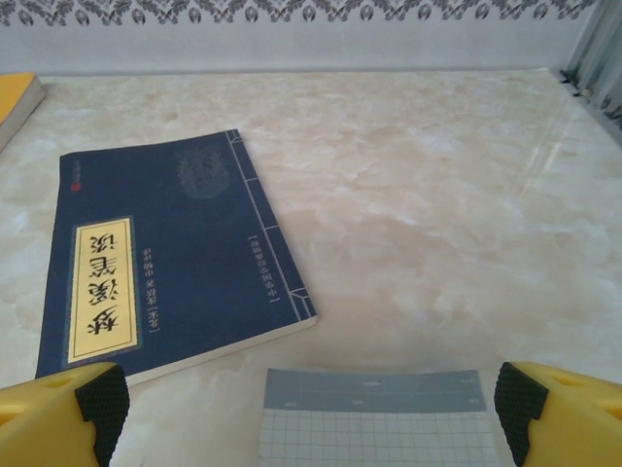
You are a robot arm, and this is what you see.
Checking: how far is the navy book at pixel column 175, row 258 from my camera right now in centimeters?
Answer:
approx. 21.9 centimeters
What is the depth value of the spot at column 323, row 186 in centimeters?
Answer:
approx. 27.3 centimeters
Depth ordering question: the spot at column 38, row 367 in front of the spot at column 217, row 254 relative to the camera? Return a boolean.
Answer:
true
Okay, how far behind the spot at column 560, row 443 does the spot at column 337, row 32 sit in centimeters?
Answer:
approx. 33.5 centimeters
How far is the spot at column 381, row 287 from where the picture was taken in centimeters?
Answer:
approx. 21.4 centimeters
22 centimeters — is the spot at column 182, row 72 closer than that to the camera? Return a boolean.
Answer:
false
